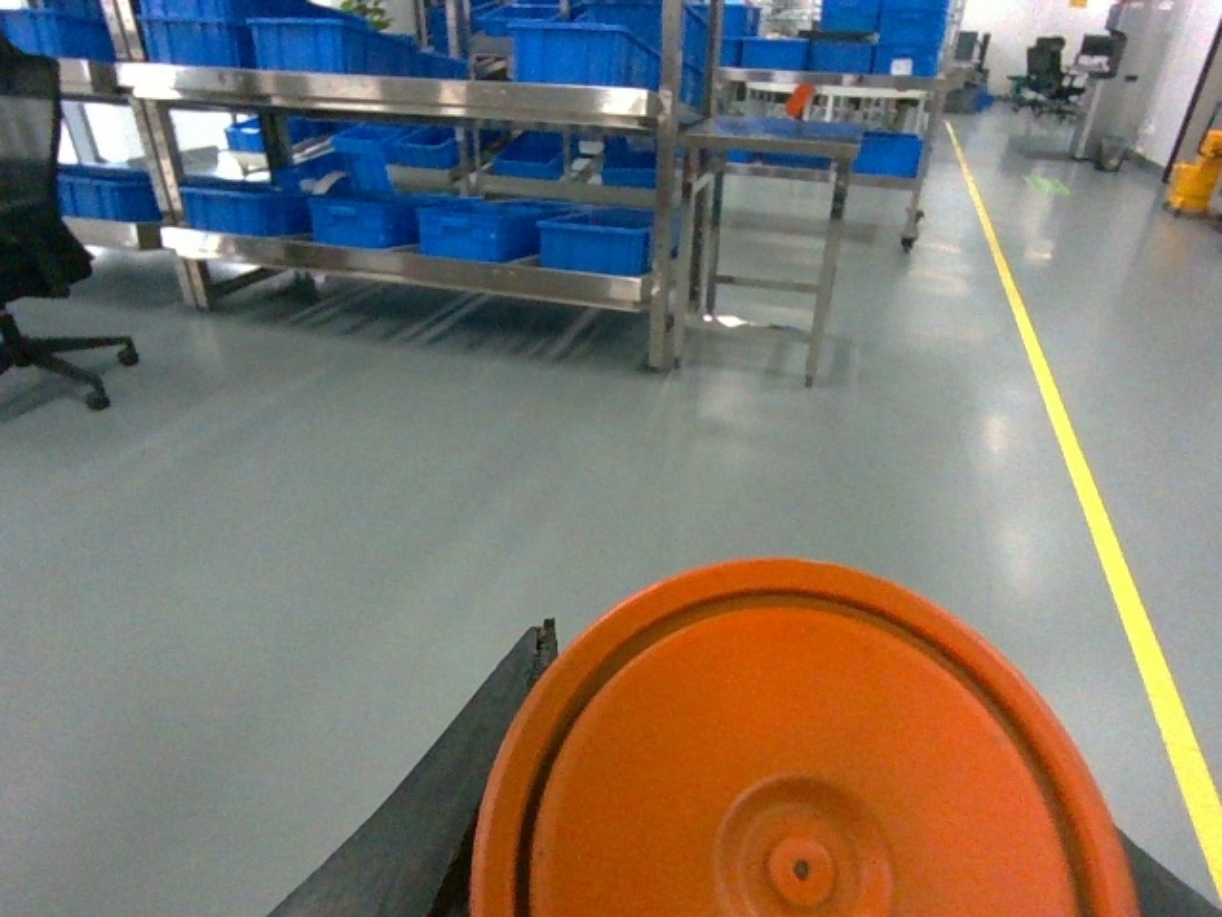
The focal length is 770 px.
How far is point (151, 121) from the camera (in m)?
2.705
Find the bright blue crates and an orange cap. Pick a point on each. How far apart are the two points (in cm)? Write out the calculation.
Bright blue crates: at (596, 237), depth: about 242.7 cm
Orange cap: at (800, 765), depth: about 6.6 cm
Gap across the image: about 78.8 cm
Depth gap = 242.7 - 6.6 = 236.1 cm
Straight-line distance = sqrt(gap across the image^2 + depth gap^2) = sqrt(78.8^2 + 236.1^2) = 248.9 cm
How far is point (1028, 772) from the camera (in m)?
0.068
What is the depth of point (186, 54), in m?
2.498
